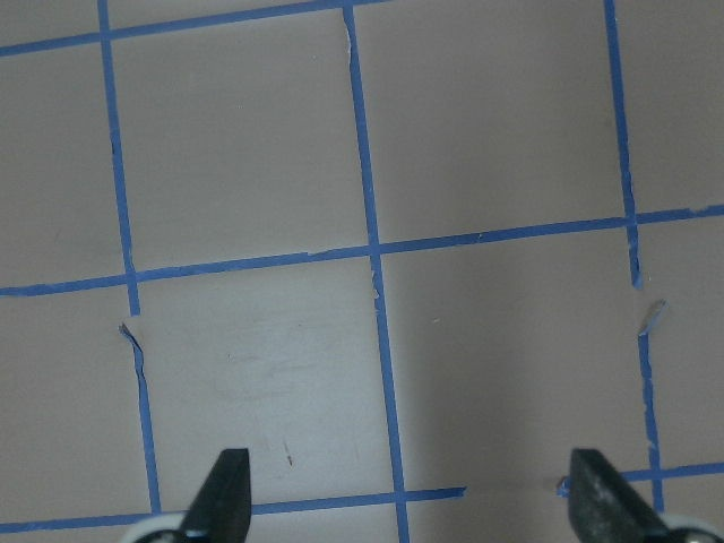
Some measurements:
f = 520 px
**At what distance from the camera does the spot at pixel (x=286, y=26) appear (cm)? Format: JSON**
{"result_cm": 50.1}

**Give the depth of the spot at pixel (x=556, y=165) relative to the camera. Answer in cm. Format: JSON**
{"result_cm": 48.9}

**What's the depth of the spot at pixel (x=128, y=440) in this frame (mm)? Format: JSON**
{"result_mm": 515}

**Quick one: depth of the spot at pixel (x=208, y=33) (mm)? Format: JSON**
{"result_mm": 505}

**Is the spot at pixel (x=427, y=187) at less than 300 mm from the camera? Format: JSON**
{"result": false}

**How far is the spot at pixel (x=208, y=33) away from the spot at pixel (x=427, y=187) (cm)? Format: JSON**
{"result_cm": 25.7}

